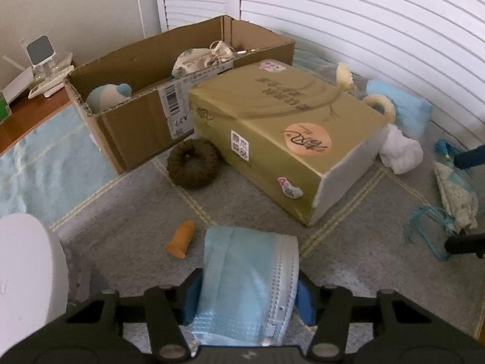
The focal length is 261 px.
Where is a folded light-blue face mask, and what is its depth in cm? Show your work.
Pixel: (248, 286)
Edge pixels: (202, 283), (295, 299)
Apparent size = √((295 − 202)² + (299 − 283)²) = 94 px
Real size ≈ 4.7 cm
Depth = focal length × real size / apparent size = 261 × 4.7 / 94 = 13.1 cm
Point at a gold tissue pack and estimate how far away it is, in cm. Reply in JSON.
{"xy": [280, 135], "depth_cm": 15.3}
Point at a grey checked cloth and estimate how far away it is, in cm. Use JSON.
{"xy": [146, 201], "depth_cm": 20.0}
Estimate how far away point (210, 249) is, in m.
0.14
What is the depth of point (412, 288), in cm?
15.8
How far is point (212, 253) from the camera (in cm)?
13.4
